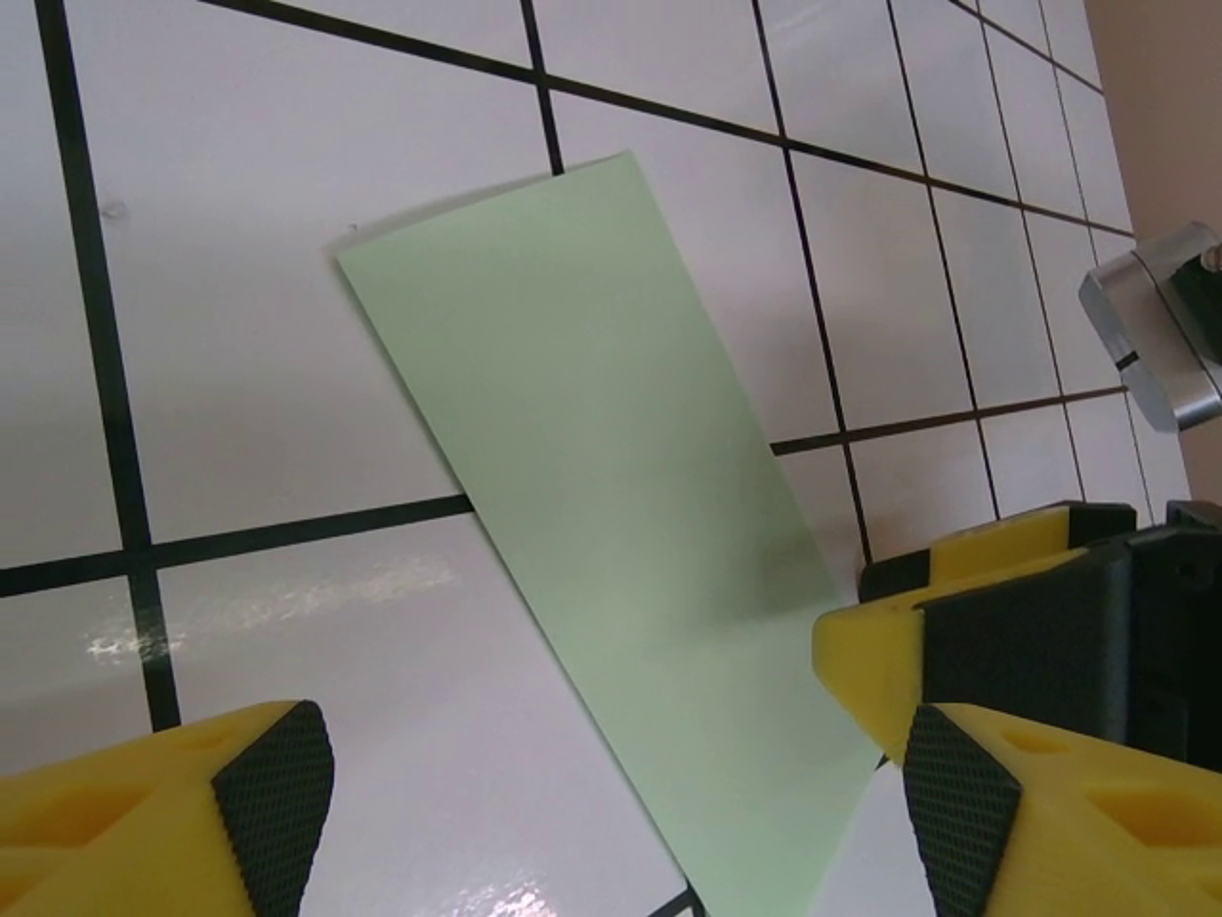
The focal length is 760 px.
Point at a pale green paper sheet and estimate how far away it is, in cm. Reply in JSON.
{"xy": [537, 314], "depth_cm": 17.4}
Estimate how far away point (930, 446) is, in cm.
28.2
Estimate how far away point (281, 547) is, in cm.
13.1
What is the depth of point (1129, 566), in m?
0.136
